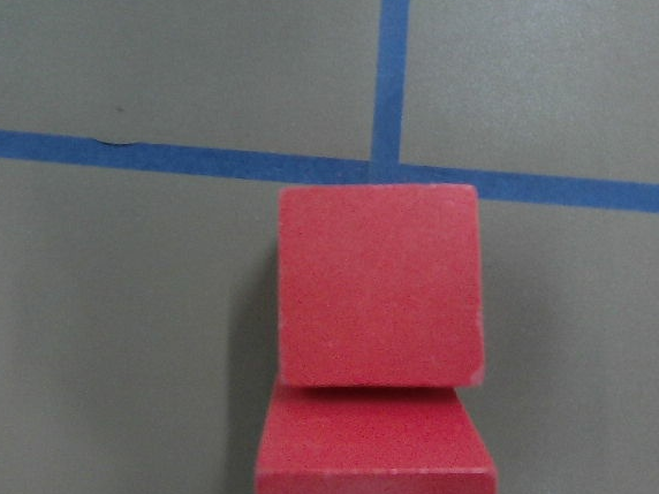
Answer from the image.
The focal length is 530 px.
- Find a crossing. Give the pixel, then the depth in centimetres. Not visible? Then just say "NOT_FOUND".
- (387, 168), 18.5 centimeters
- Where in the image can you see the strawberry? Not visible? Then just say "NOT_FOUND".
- NOT_FOUND
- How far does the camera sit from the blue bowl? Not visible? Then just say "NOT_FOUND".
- NOT_FOUND
